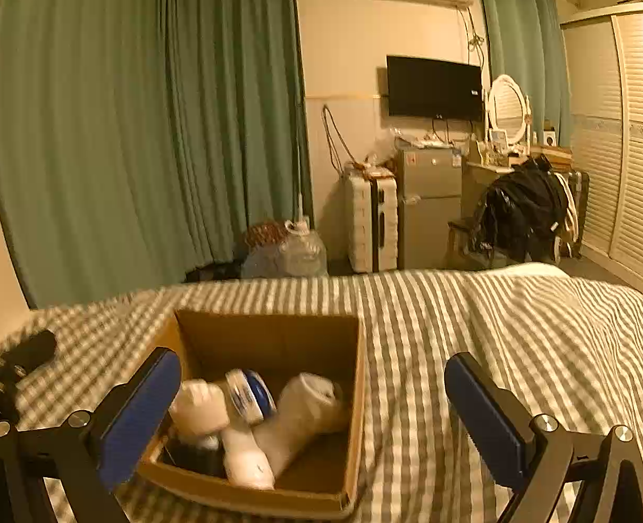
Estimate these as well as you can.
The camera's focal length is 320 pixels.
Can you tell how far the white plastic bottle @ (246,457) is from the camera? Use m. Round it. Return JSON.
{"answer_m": 0.25}
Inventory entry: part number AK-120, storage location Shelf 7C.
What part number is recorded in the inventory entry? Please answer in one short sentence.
The recorded part number is AK-120.
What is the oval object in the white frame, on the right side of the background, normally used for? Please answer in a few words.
Viewing one's reflection
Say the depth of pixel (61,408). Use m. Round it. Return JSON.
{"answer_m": 0.26}
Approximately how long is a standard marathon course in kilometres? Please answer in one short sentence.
A standard marathon course is approximately 42.2 kilometres long.
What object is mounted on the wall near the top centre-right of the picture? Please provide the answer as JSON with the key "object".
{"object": "flat-screen television"}
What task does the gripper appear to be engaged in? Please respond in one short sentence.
The gripper appears to be handling small items in or around an open box on a bed.
